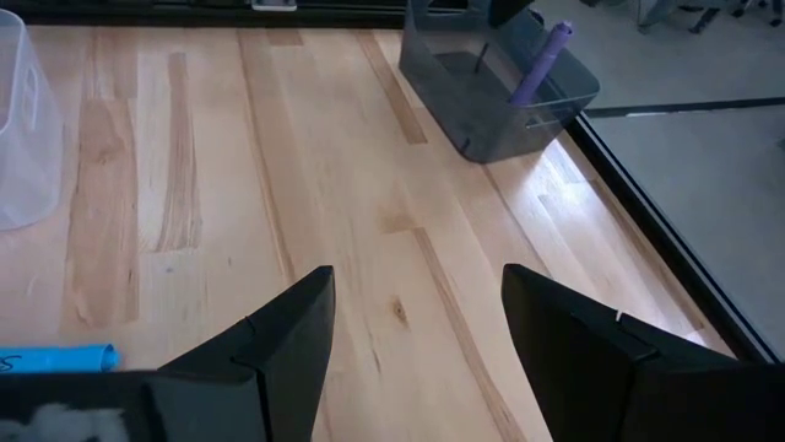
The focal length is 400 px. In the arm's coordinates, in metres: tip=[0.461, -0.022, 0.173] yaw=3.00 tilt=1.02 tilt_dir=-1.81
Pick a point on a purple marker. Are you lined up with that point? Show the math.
Purple marker: at (541, 62)
Where the gripper would land if lowered vertically: (362, 419)
Gap right in the picture: about 0.143 m
Gap up in the picture: about 0.290 m
Picture right, in the arm's axes = (cos(yaw), sin(yaw)) = (cos(3.00), sin(3.00)) = (-0.990, 0.141)
Picture up, in the arm's axes = (-sin(yaw), cos(yaw)) = (-0.141, -0.990)
Move = gap right * picture right + gap up * picture up = 0.143 * (-0.990, 0.141) + 0.290 * (-0.141, -0.990) = (-0.182, -0.267) m
Goal = tip + move = (0.461, -0.022) + (-0.182, -0.267) = (0.279, -0.289) m
Length of the move = sqrt((-0.182)^2 + (-0.267)^2) = 0.323 m
Lined up (within 0.02 m)? 0.323 >= 0.02, so no
